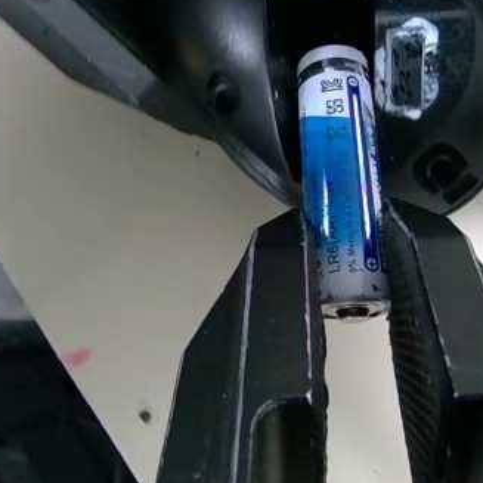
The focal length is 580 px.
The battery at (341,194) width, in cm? 1.3 cm
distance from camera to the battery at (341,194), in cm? 9.3 cm
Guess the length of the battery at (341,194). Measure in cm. 5.0 cm
